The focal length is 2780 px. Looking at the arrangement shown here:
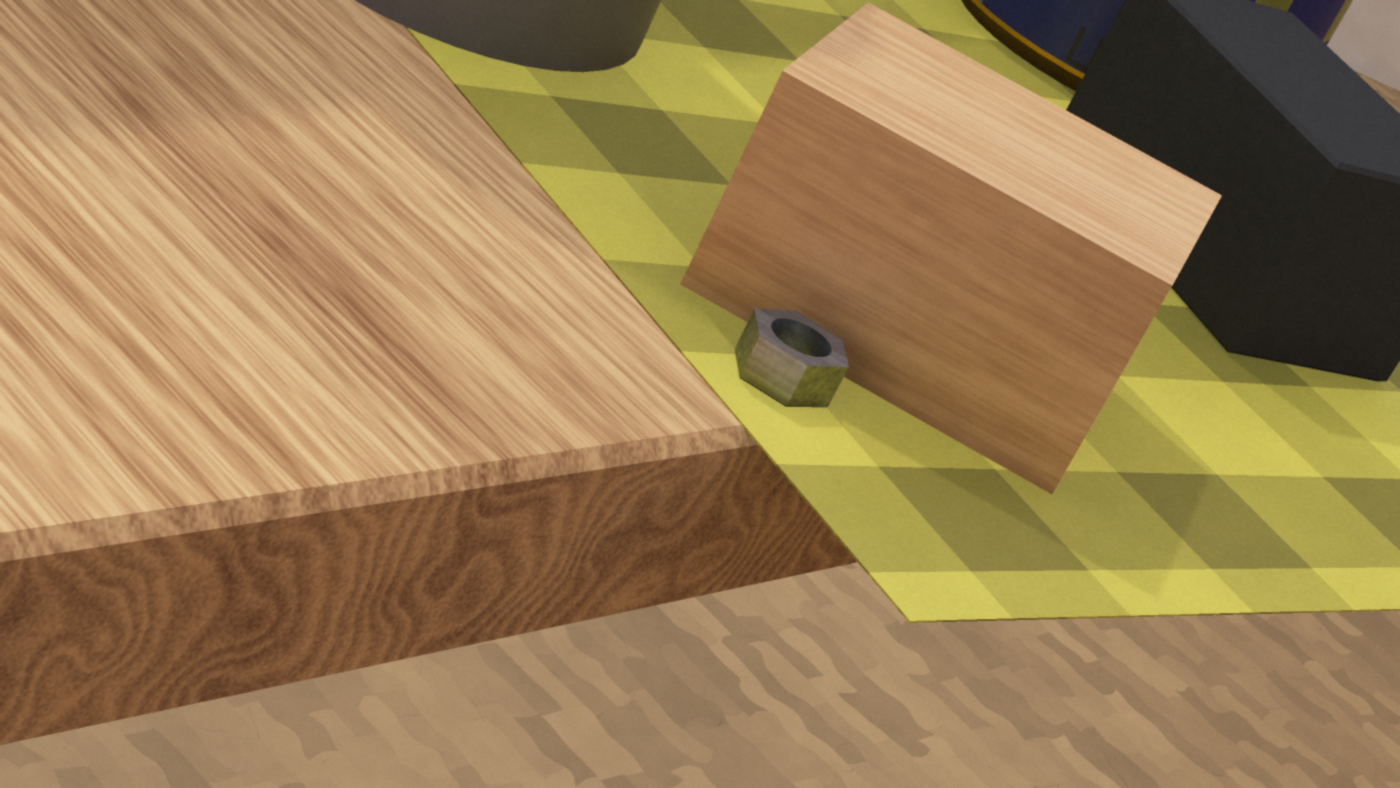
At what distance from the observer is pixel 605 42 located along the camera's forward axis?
1.407 ft

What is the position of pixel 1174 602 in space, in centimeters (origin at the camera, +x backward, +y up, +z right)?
(-36.1, -2.7, 6.1)

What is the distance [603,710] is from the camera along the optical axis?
6.481 ft

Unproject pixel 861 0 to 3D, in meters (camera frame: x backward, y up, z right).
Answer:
(-0.515, 0.073, 0.030)

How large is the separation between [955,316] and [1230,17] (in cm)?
12.8

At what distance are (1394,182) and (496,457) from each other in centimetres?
17.7

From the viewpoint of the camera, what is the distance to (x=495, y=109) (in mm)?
403

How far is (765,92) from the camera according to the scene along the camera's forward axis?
1.491 feet

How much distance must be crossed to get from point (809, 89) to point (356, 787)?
147.1 cm

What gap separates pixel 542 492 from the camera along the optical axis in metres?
0.33

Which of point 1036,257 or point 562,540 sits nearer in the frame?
point 562,540

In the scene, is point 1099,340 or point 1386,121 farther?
point 1386,121

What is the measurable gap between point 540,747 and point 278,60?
5.075ft

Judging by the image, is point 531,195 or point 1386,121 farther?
point 1386,121

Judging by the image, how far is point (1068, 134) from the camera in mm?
391

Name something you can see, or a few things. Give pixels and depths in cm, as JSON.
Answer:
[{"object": "nut", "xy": [791, 358], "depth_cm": 35.9}, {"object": "box", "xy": [1274, 171], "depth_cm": 43.8}]

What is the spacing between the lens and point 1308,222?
43.1 centimetres

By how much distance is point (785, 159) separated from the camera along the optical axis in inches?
14.51
